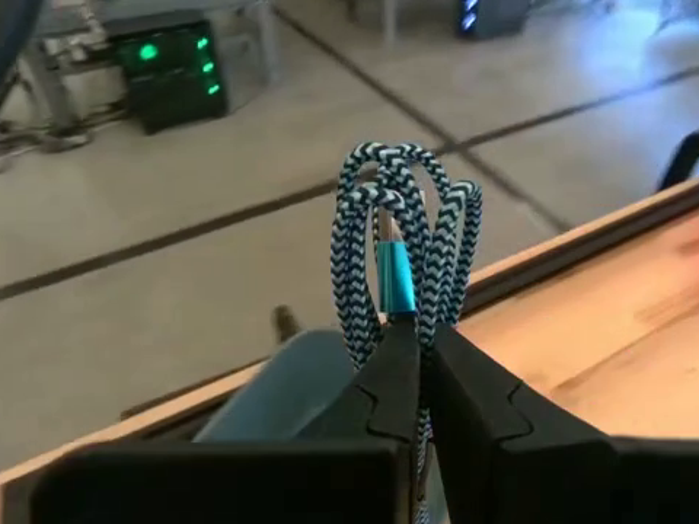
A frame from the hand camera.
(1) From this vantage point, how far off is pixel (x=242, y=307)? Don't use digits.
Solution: one hundred sixty-five centimetres
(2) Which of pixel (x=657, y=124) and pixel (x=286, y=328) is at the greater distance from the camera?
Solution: pixel (x=657, y=124)
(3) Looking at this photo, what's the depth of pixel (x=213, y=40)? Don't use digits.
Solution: two hundred fifty-six centimetres
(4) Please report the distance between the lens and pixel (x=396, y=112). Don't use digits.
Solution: two hundred sixty-six centimetres
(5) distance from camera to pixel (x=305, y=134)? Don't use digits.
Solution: two hundred fifty-three centimetres
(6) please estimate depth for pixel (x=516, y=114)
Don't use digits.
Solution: two hundred fifty-seven centimetres
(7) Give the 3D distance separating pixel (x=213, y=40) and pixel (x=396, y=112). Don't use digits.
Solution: one hundred five centimetres
